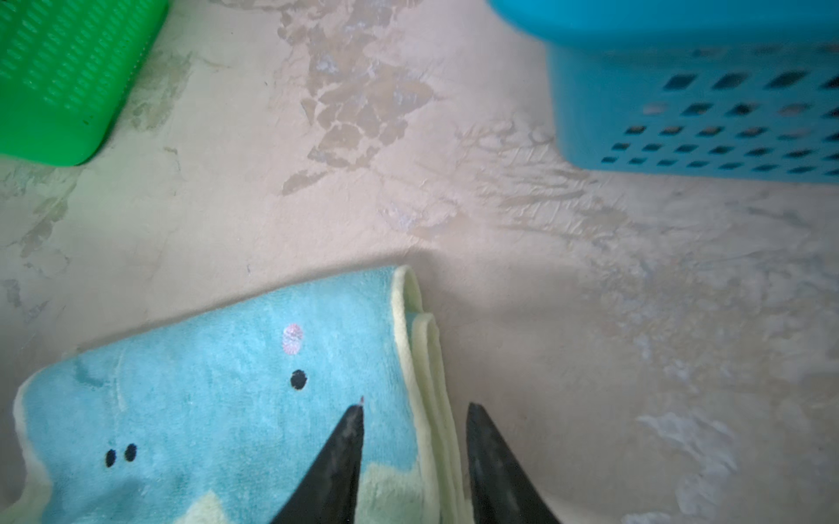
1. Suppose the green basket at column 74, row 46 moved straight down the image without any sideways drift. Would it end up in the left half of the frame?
yes
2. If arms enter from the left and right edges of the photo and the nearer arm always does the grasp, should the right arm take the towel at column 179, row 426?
no
